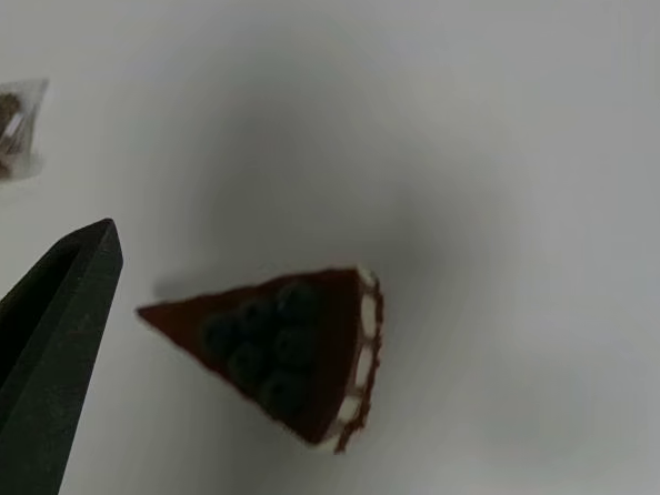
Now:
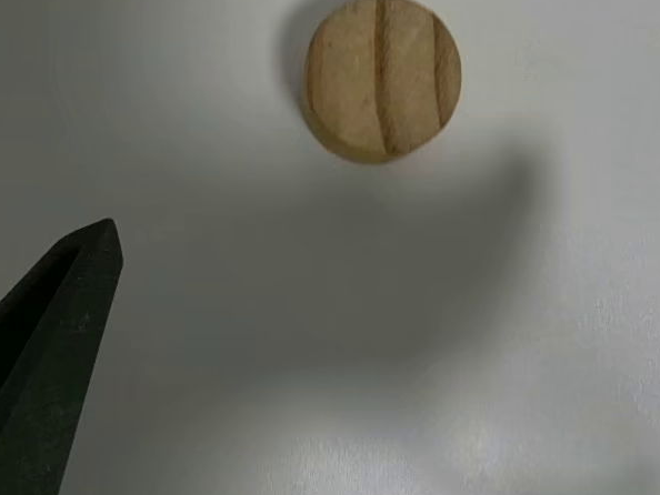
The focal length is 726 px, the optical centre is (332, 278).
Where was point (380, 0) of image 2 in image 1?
out of view
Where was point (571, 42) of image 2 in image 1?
out of view
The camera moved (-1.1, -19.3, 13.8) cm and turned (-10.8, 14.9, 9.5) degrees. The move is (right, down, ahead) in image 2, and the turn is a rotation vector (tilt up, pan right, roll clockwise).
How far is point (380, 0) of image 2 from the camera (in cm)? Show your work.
Same point in image 1: out of view, so can't triangulate
Depth by eye: about 15.0 cm
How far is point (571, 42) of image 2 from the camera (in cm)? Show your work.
Same point in image 1: out of view, so can't triangulate
Depth by eye: about 18.2 cm
